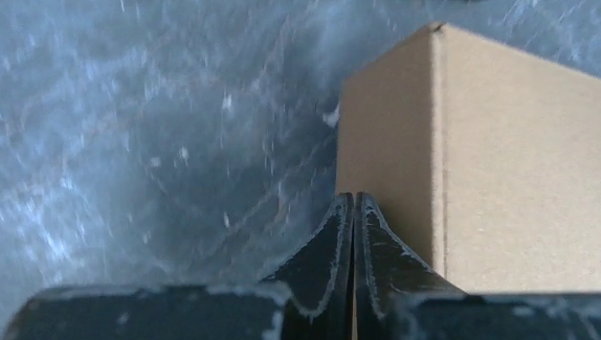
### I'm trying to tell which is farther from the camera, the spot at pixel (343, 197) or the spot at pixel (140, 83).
The spot at pixel (140, 83)

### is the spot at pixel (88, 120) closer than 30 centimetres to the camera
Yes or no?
Yes

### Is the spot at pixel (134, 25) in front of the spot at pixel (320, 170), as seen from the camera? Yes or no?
Yes

